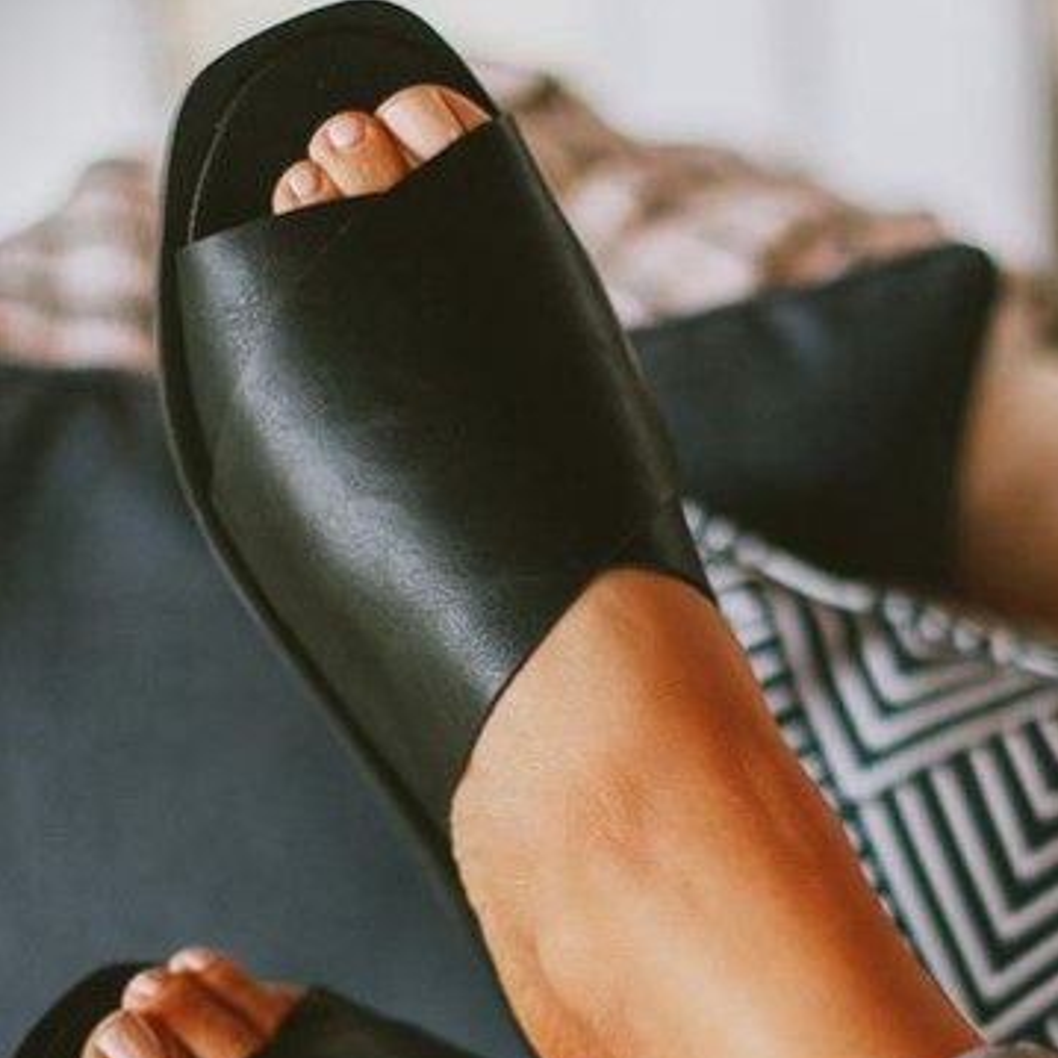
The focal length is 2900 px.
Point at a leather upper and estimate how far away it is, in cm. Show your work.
Location: (425, 437)
Opposite edges: (390, 195), (443, 826)
Apparent size = sqrt((443 - 390)^2 + (826 - 195)^2) = 633 px
Actual size ≈ 15.3 cm
Distance from the camera = focal length * actual size / apparent size = 2900 * 15.3 / 633 = 70.1 cm
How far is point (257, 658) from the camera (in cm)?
70.1
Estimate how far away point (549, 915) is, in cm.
67.8
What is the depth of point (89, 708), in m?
0.684
